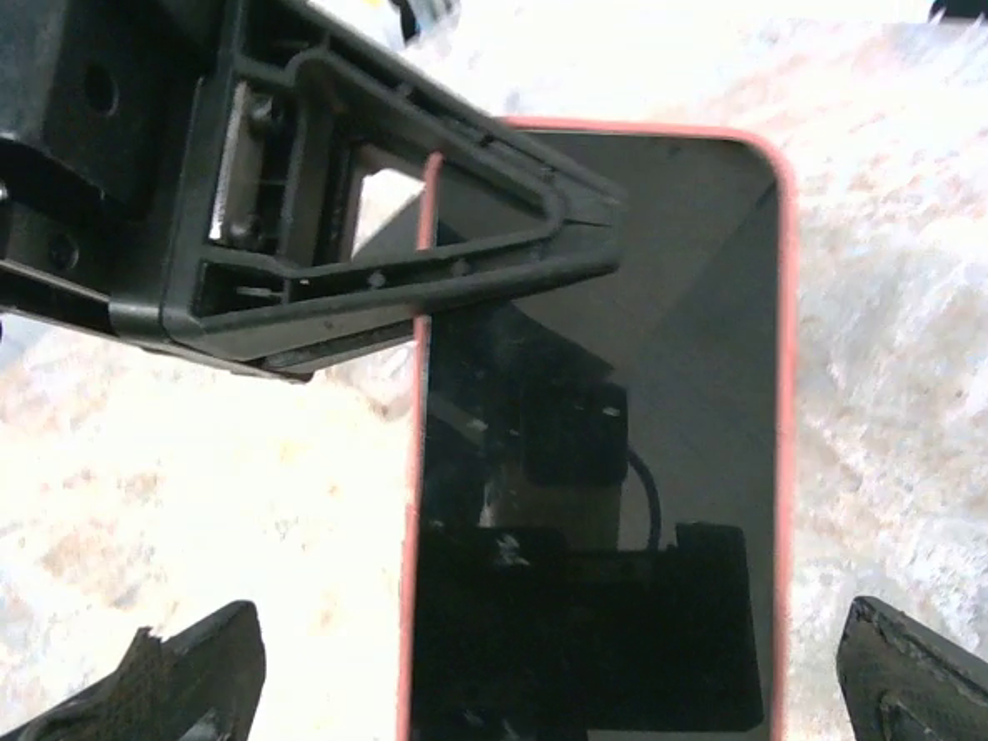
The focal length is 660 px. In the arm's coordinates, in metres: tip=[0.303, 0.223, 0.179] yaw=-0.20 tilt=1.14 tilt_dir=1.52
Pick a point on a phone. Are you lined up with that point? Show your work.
Phone: pixel (597, 547)
Where the gripper would land if lowered vertically: (614, 693)
Gap right in the image ≈ 0.002 m
Gap up in the image ≈ 0.023 m
Image right, in the arm's axes = (cos(yaw), sin(yaw)) = (cos(-0.20), sin(-0.20)) = (0.980, -0.199)
Image up, in the arm's axes = (-sin(yaw), cos(yaw)) = (0.199, 0.980)
Move = gap right * image right + gap up * image up = 0.002 * (0.980, -0.199) + 0.023 * (0.199, 0.980) = (0.007, 0.022) m
New position = tip + move = (0.303, 0.223) + (0.007, 0.022) = (0.310, 0.245) m
Distance to move = sqrt(0.007^2 + 0.022^2) = 0.023 m
Lined up (within 0.02 m)? 0.023 >= 0.02, so no
